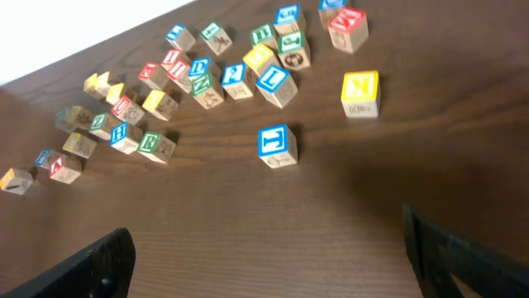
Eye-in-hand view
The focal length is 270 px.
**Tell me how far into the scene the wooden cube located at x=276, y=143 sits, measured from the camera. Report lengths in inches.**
Looks like 9.9 in.

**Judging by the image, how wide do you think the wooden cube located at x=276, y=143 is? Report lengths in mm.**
39 mm, roughly.

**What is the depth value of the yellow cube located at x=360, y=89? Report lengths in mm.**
About 238 mm.

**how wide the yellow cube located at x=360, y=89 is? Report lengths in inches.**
1.3 in, roughly.

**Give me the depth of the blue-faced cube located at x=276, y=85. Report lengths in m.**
It's about 0.283 m away.

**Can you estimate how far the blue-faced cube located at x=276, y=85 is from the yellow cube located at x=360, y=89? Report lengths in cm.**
Straight line: 8.7 cm.

